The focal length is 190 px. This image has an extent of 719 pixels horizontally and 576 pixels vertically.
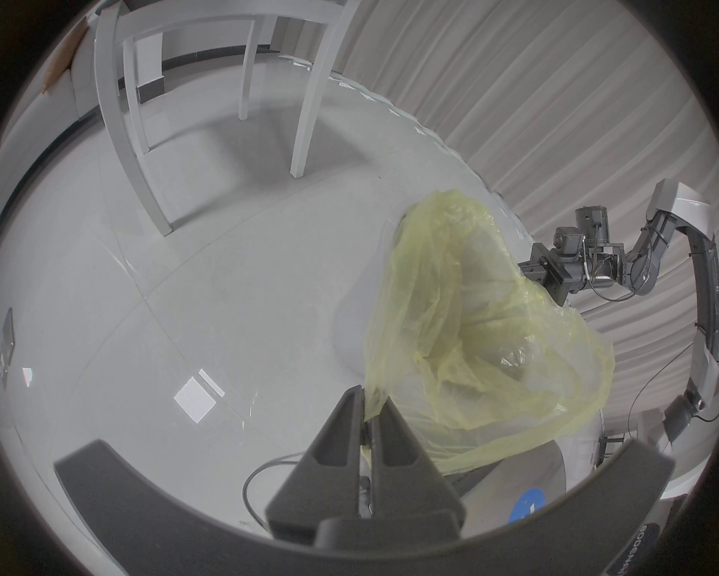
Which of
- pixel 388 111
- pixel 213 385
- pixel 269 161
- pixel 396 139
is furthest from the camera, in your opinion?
pixel 388 111

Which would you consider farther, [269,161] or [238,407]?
[269,161]

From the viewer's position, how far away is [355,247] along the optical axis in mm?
435

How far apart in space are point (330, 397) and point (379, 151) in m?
0.808

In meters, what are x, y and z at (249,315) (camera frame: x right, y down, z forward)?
(-0.186, 0.044, 0.300)

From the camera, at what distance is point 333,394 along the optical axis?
0.306m

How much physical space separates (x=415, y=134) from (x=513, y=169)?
60.7 centimetres

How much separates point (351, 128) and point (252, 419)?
0.968 metres

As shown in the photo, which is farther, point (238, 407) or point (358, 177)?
point (358, 177)

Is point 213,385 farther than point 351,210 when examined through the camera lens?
No

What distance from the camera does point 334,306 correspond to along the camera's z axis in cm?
36.6

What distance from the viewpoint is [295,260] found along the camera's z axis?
367 millimetres

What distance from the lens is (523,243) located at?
95.1 centimetres

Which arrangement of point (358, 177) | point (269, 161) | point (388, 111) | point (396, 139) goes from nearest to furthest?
1. point (269, 161)
2. point (358, 177)
3. point (396, 139)
4. point (388, 111)

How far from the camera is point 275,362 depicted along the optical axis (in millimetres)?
290

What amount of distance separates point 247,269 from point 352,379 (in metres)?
0.276

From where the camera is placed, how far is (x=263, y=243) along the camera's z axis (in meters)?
0.353

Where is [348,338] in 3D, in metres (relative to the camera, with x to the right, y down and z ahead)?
(-0.020, 0.091, 0.354)

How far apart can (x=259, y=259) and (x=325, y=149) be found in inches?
17.51

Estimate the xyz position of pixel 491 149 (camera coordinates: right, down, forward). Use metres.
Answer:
(0.774, -0.819, 0.837)

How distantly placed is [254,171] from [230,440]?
0.565 metres

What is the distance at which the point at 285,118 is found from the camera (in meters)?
0.536

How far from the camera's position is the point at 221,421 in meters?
0.222
